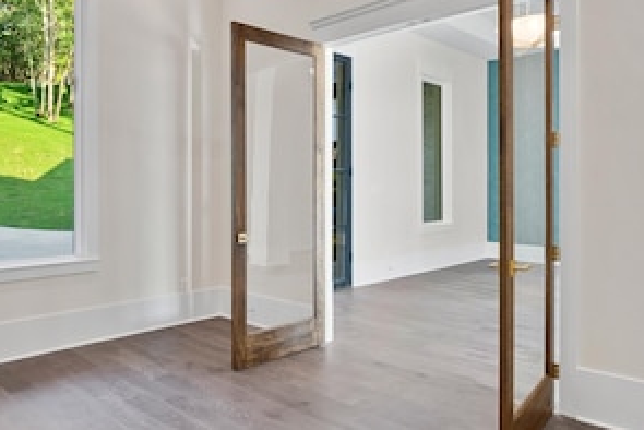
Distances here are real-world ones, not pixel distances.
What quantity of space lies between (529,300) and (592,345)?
7.35ft

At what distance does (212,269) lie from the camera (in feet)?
16.2

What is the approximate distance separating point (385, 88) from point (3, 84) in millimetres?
4263

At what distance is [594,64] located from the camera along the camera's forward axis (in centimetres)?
274

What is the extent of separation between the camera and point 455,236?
8093 millimetres

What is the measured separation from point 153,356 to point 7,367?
920mm

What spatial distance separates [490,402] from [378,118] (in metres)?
4.18

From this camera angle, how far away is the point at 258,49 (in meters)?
3.92

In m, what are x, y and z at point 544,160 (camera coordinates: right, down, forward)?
(1.16, -0.30, 2.91)

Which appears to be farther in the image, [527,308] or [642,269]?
[527,308]

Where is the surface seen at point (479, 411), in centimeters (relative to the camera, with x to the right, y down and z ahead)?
(81, 102, 297)

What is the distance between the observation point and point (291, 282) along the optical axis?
4269 mm

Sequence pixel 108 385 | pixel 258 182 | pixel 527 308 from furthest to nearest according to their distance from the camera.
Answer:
pixel 527 308
pixel 258 182
pixel 108 385

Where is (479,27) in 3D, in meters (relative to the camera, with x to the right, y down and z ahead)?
(2.13, -2.60, 7.47)

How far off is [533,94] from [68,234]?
4.29 m

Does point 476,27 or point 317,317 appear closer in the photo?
point 317,317

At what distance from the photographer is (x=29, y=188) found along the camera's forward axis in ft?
13.3

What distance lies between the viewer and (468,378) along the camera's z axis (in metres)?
3.45

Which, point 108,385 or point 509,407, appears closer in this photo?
point 509,407

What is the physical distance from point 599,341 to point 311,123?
92.7 inches

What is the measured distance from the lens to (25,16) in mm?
3939

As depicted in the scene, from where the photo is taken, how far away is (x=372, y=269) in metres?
6.59

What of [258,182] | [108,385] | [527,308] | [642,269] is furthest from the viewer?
[527,308]
